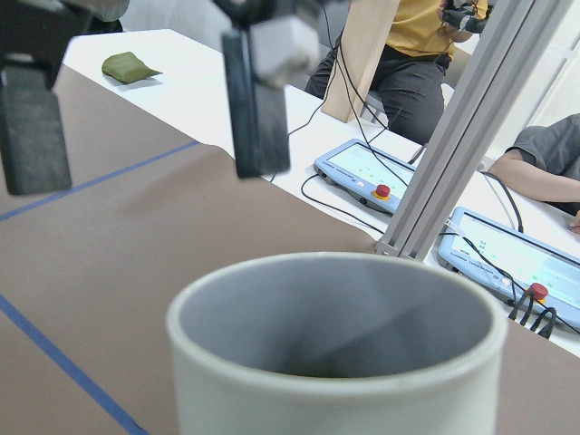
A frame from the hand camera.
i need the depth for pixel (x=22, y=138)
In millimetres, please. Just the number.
143

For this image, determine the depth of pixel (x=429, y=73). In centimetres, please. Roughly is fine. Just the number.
149

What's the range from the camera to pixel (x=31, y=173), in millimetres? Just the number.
148

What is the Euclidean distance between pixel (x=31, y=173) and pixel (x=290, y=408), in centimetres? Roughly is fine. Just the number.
12

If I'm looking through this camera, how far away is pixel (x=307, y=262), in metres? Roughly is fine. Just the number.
0.16

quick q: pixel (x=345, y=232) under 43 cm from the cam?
No.

